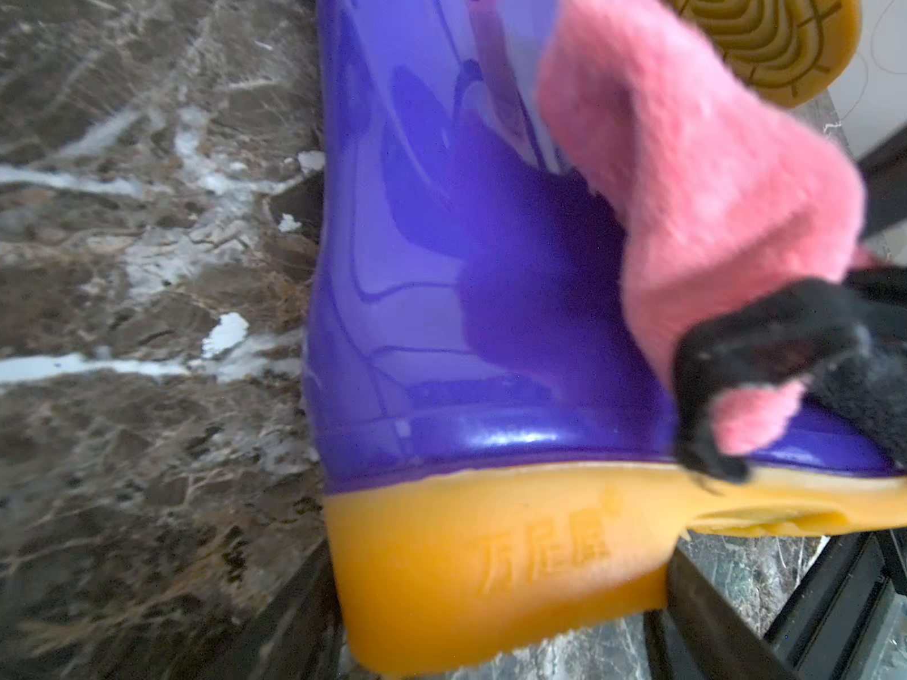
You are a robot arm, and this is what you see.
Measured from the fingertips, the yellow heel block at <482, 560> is 3.2 cm away.
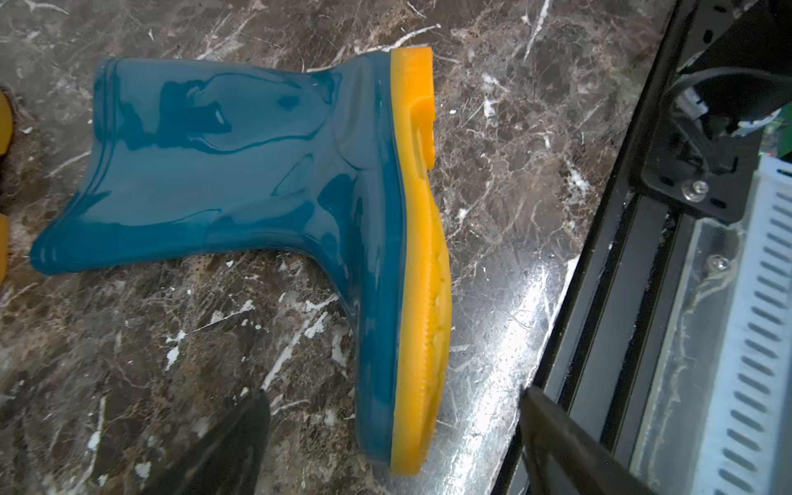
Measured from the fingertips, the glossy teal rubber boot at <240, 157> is 18.8 cm away.
